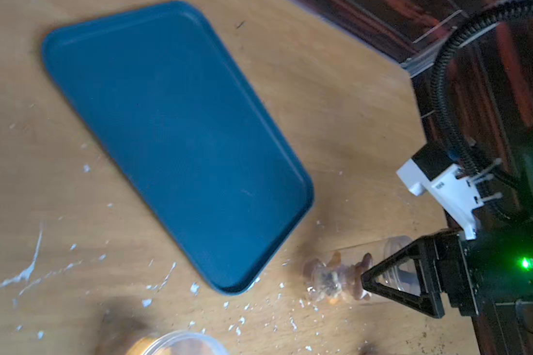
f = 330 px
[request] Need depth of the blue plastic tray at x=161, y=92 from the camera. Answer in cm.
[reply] 38.1 centimeters
